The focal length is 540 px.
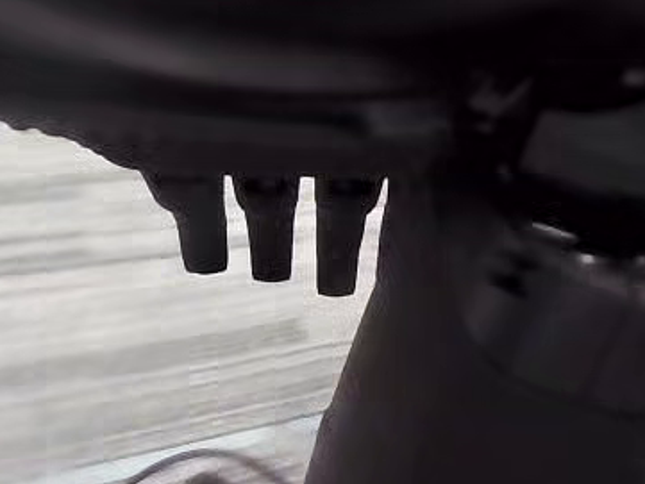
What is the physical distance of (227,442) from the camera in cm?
62.0

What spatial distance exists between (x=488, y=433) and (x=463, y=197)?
0.030 m

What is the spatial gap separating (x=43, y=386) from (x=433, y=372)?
0.643 m

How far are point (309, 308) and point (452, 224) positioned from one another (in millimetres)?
656

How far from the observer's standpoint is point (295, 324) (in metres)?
0.699

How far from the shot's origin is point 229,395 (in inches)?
25.30

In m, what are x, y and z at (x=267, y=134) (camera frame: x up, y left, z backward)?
(0.012, 0.006, -0.064)

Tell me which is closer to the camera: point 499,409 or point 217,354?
point 499,409

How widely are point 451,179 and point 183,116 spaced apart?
0.101ft

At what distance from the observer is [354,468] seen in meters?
0.082

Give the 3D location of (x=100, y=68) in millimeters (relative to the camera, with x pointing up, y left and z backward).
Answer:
(17, 22, -57)

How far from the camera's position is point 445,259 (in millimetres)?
64

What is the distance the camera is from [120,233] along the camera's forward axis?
69.8cm

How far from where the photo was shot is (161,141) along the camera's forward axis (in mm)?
66

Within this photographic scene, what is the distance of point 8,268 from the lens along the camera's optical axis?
2.126 feet

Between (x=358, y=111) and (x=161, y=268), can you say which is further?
(x=161, y=268)

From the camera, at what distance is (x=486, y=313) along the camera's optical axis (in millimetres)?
61

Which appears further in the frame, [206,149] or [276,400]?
[276,400]

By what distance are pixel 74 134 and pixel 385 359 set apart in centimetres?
4.9

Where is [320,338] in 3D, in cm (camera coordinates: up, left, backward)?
(-12.7, 0.2, -69.8)
